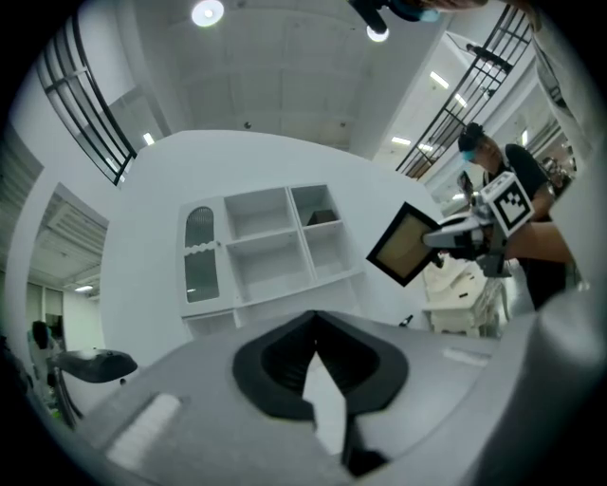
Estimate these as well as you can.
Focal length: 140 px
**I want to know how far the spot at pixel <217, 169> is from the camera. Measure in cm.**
116.8 cm

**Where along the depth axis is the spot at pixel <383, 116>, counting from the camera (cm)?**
312.7 cm

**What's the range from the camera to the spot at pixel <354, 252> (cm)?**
83.6 cm

